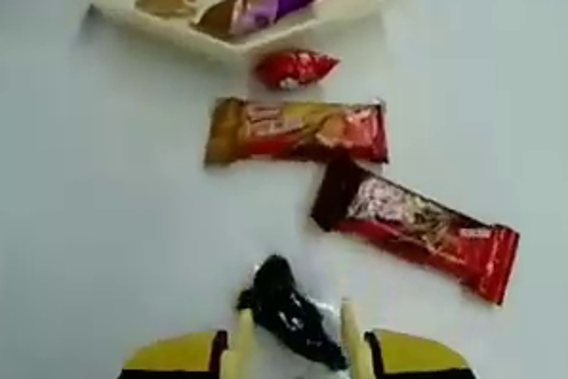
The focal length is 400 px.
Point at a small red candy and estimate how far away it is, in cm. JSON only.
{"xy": [298, 65], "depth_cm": 19.9}
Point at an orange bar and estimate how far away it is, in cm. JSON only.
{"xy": [294, 134], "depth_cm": 18.2}
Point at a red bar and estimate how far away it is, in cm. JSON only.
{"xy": [412, 231], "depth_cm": 16.0}
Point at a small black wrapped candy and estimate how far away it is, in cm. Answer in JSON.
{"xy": [290, 313], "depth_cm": 14.3}
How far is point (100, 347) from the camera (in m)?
0.136
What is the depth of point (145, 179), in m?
0.178
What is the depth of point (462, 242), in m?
0.159
